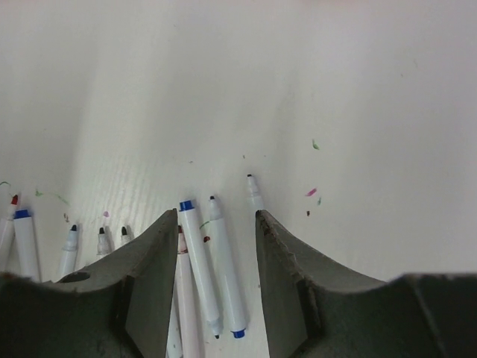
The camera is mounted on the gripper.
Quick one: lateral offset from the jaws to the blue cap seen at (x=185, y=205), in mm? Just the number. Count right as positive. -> -19
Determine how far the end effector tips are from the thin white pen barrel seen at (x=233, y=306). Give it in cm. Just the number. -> 7
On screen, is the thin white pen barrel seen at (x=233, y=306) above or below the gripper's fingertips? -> below
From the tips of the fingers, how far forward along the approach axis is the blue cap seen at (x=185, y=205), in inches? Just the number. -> 1
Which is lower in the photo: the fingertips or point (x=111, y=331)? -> point (x=111, y=331)
